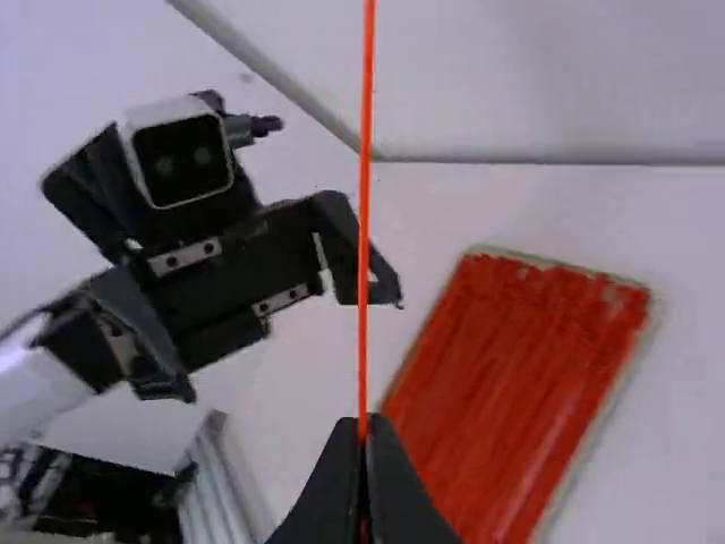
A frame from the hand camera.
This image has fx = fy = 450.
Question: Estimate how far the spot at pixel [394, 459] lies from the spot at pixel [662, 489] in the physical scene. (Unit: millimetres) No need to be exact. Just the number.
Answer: 380

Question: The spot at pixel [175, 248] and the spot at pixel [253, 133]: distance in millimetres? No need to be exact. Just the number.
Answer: 73

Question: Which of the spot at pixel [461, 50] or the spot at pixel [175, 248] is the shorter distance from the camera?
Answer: spot at pixel [175, 248]

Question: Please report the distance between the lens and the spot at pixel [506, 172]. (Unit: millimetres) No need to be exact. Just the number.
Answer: 641

